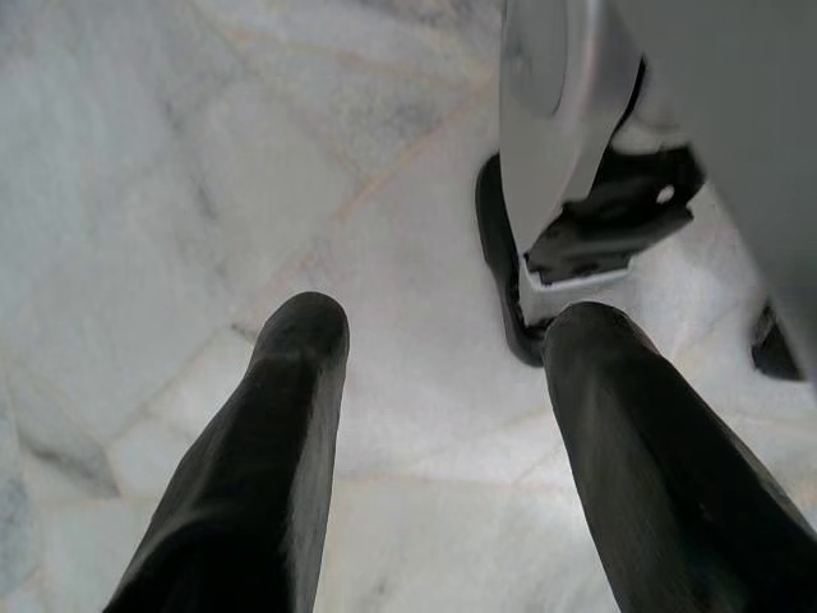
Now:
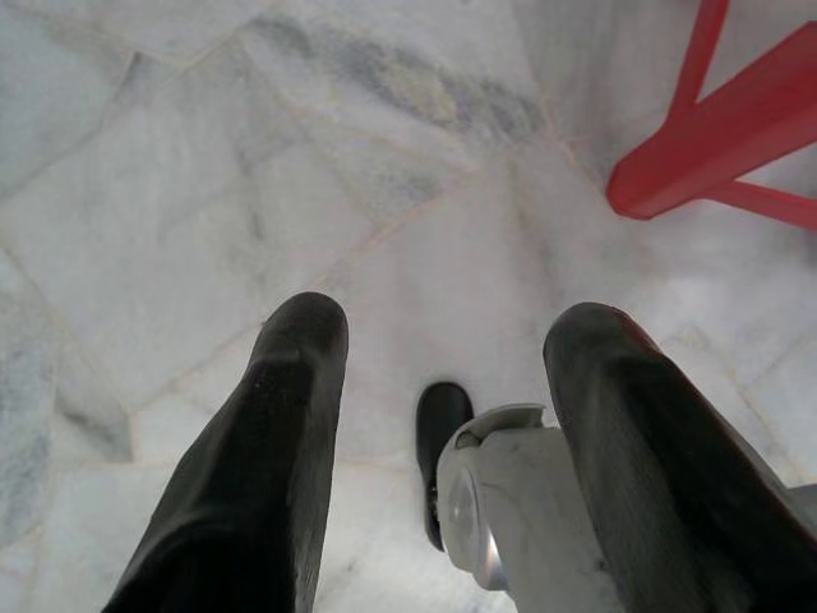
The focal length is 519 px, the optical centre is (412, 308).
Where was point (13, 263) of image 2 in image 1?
out of view
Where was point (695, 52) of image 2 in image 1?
out of view
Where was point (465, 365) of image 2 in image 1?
[496, 351]
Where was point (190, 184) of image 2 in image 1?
[111, 156]
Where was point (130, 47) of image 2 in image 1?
out of view
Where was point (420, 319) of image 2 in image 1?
[432, 299]
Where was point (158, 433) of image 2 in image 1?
[141, 463]
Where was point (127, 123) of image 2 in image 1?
[9, 81]
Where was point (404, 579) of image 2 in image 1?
[446, 597]
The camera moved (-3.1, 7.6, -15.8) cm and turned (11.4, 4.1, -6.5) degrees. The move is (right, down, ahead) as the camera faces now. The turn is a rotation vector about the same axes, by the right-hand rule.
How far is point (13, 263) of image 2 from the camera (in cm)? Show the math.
In image 1: out of view, so can't triangulate
Depth ≈ 64.5 cm
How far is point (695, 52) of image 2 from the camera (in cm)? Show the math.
In image 1: out of view, so can't triangulate
Depth ≈ 54.4 cm
